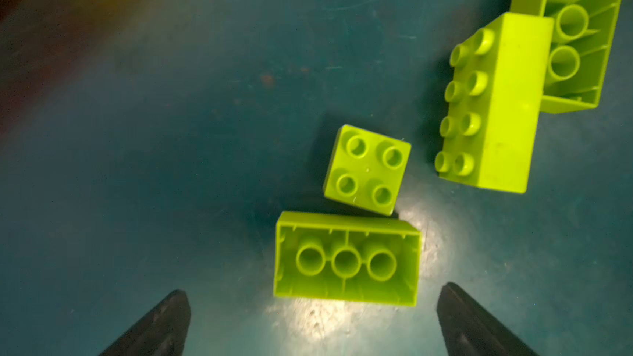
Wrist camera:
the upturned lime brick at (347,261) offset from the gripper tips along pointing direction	0.016 meters
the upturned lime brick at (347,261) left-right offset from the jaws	0.016 meters to the right
